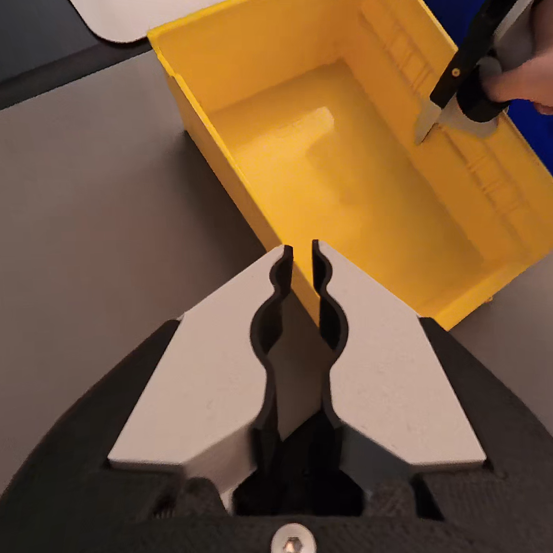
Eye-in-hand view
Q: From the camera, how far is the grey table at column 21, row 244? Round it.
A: 0.32 meters.
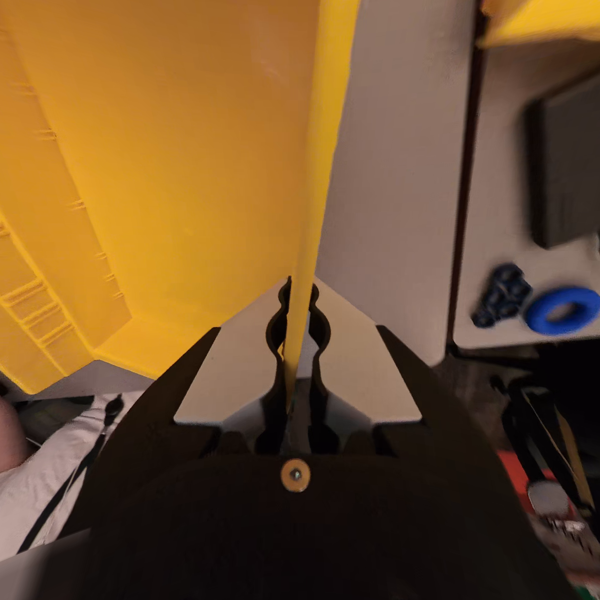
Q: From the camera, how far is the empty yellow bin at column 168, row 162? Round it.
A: 0.15 meters.
